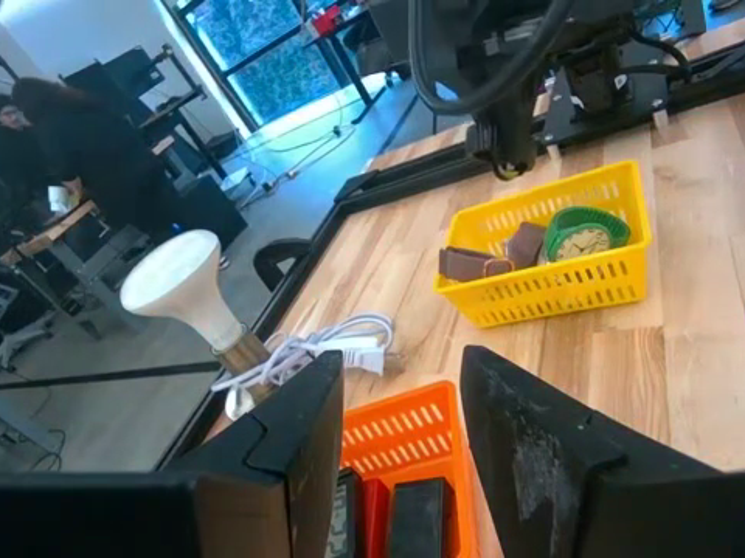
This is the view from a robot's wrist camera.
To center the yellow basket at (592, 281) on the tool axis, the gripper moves 14.6 cm to the right and 6.0 cm down.
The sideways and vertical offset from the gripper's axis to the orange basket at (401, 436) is 1.5 cm to the right and 15.1 cm down.
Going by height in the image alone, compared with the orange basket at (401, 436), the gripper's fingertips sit higher.
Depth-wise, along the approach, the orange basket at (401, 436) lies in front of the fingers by 18.0 cm.
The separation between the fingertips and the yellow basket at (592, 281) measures 27.7 cm.
